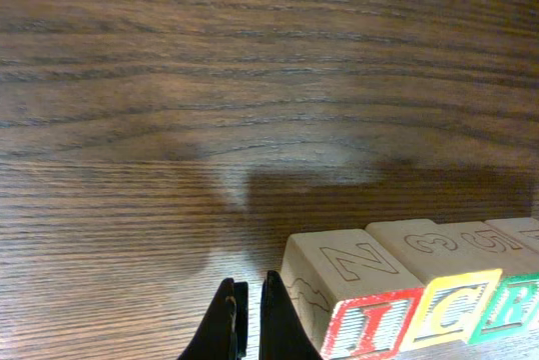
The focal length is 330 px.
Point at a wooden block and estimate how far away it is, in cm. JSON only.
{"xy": [531, 273], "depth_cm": 10.4}
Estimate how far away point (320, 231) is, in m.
0.112
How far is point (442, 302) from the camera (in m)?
0.097
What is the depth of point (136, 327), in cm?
10.6
